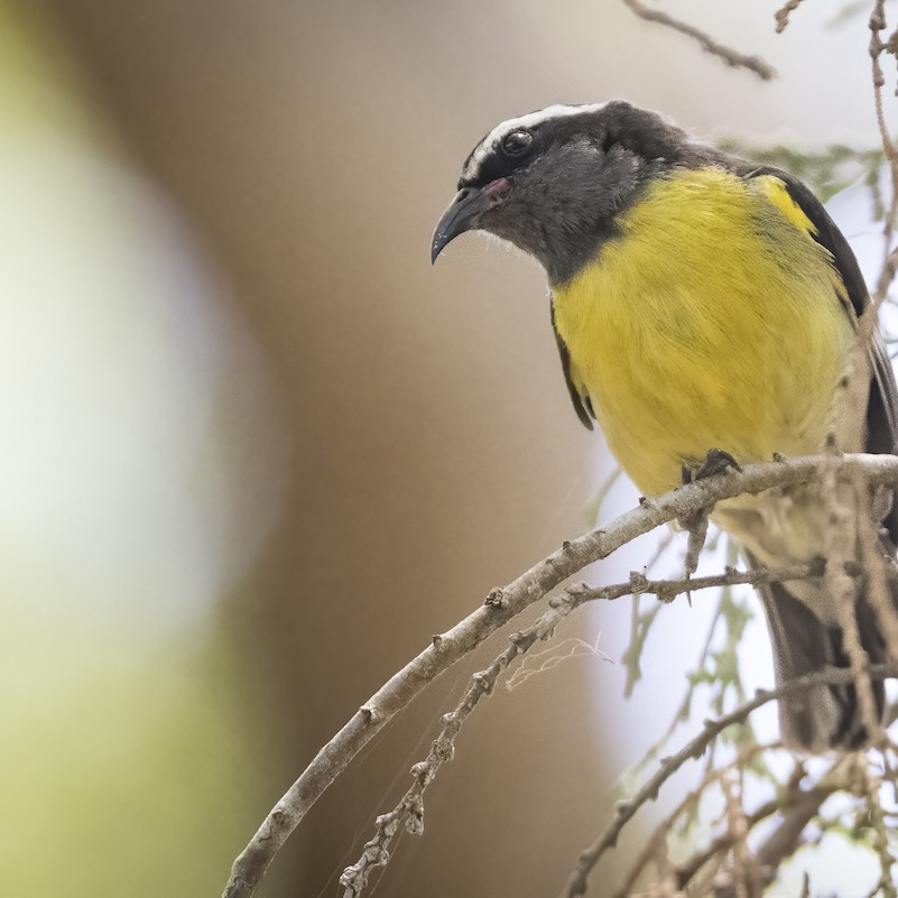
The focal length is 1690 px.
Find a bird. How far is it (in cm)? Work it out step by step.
Location: (711, 358)
Edge pixels: (561, 105), (878, 718)
Apparent size = √((878 − 561)² + (718 − 105)²) = 690 px
Actual size ≈ 9.6 cm
Depth = focal length × actual size / apparent size = 1690 × 9.6 / 690 = 23.5 cm
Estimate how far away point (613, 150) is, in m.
0.254
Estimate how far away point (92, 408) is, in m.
0.247
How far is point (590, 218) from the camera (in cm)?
24.7
